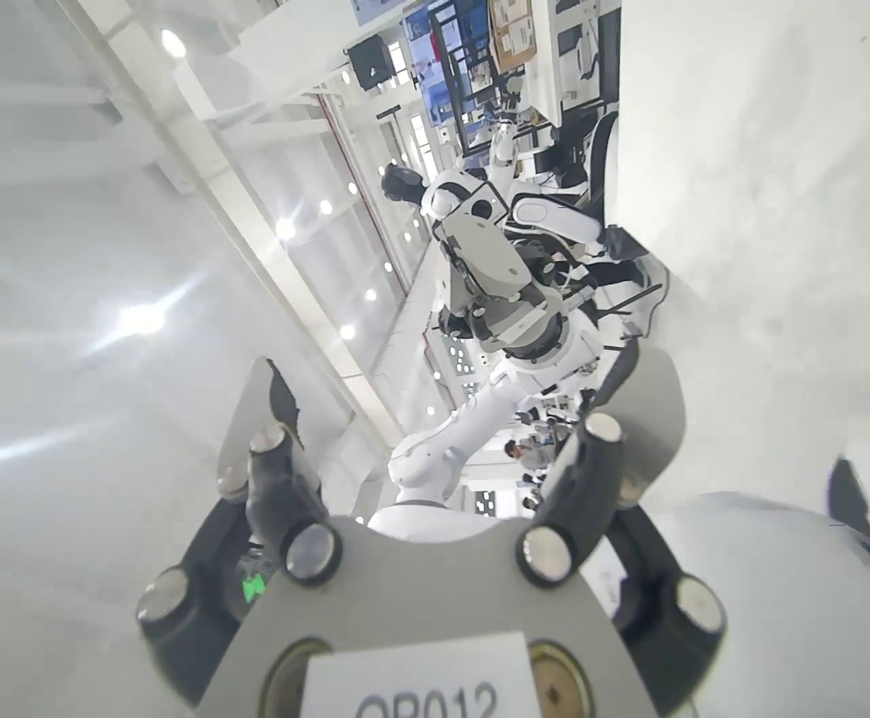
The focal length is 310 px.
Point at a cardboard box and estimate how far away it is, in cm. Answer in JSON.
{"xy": [512, 30], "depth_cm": 125.6}
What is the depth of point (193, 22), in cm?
387.4
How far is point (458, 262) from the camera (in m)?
0.16
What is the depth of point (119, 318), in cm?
332.7
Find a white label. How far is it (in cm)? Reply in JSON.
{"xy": [481, 676], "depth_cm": 4.4}
